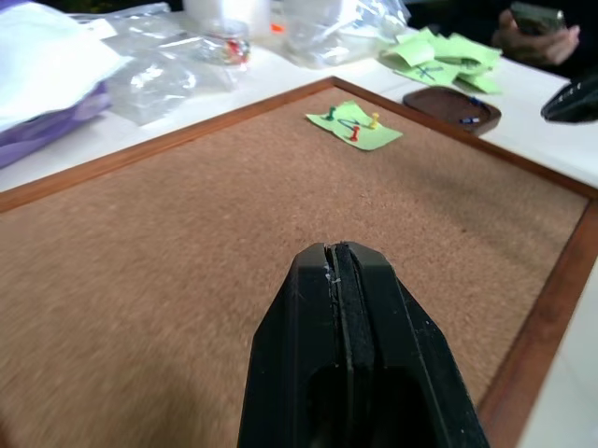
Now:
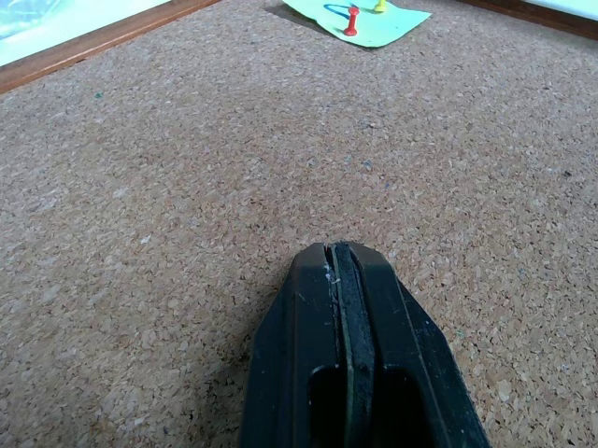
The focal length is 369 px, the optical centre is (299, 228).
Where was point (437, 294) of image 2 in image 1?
hidden
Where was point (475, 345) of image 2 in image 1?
hidden
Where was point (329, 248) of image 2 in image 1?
on the gripper
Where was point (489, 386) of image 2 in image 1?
hidden
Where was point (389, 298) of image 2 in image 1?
on the gripper
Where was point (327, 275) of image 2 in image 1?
on the gripper
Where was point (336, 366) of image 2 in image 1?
on the gripper
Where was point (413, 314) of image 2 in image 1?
on the gripper
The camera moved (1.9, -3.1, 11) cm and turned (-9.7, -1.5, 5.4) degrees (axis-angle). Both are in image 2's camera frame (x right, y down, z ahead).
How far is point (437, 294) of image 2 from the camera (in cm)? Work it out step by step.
Match in image 1: hidden, so can't triangulate
Depth by eye ≈ 10.2 cm
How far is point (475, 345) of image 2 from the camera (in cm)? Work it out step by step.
Match in image 1: hidden, so can't triangulate
Depth by eye ≈ 9.3 cm
